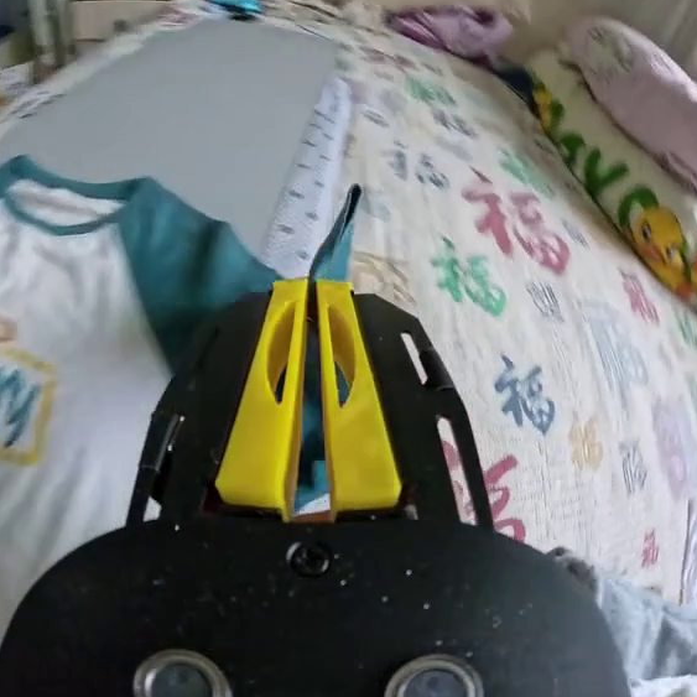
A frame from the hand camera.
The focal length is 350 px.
Where in the image do you see a teal sleeve, and how far from the camera (in m)? (197, 264), 0.299 meters
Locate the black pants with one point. no black pants in view
Find a grey mat and give the pixel. (191, 109)
